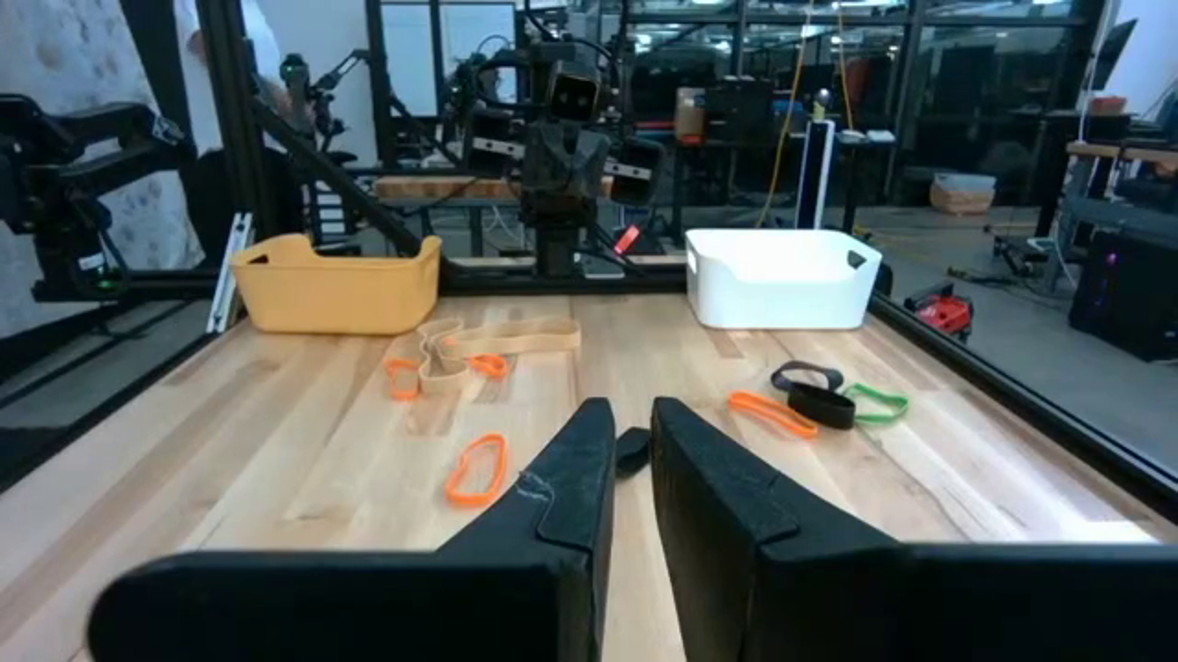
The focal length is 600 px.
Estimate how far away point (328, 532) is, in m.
0.348
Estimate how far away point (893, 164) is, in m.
4.660
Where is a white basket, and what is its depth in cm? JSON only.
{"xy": [779, 295], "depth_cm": 62.8}
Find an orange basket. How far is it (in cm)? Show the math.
Location: (308, 293)
Edges: (237, 281), (436, 287)
Apparent size = sqrt((436 - 237)**2 + (287 - 281)**2) = 199 px
Actual size ~ 19.7 cm
Depth = focal length * actual size / apparent size = 600 * 19.7 / 199 = 59.4 cm
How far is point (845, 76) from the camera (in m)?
4.330
